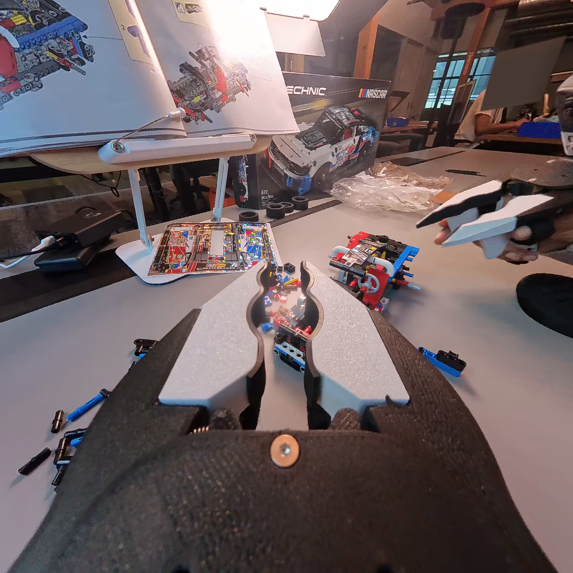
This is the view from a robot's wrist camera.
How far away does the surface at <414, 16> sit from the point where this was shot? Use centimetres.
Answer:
463.1 cm
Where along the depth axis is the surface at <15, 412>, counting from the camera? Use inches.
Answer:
7.6 in
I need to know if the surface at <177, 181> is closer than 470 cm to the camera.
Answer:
yep
